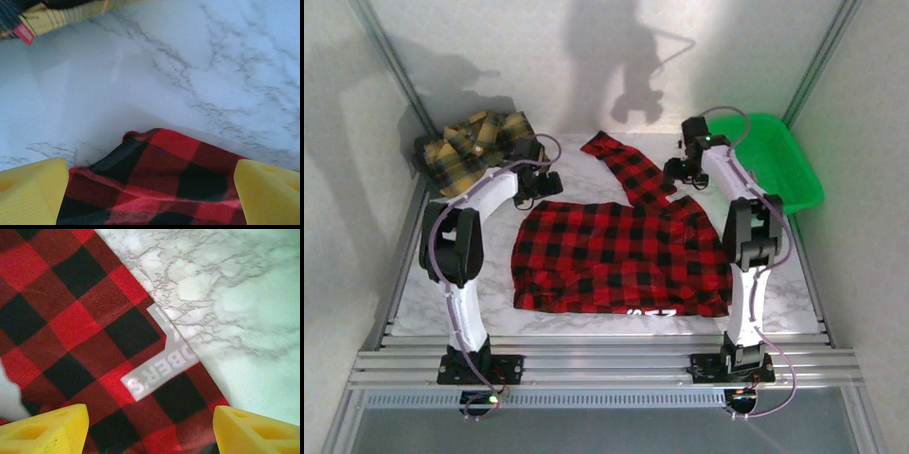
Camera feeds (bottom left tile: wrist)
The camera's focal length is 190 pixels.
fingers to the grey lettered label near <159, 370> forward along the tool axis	8.1 cm
